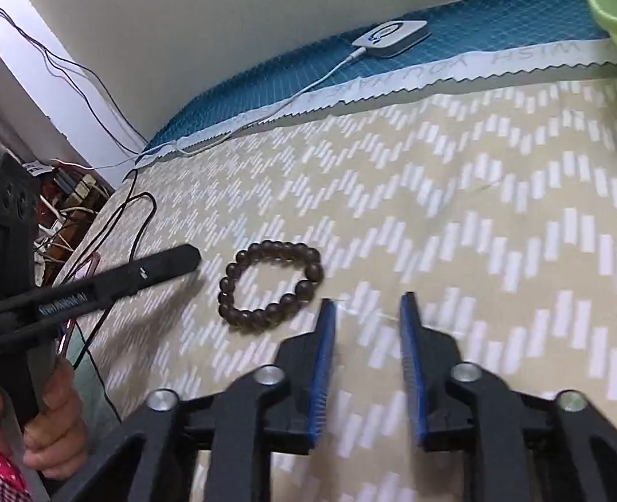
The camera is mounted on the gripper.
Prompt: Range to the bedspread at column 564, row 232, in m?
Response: 0.099 m

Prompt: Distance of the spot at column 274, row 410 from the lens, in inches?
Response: 2.8 in

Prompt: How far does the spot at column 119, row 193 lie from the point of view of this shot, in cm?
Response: 58.3 cm

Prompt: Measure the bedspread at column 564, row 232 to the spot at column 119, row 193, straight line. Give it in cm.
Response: 66.0 cm

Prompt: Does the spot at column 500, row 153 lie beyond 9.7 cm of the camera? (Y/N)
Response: Y

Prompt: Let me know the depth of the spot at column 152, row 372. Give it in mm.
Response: 202 mm

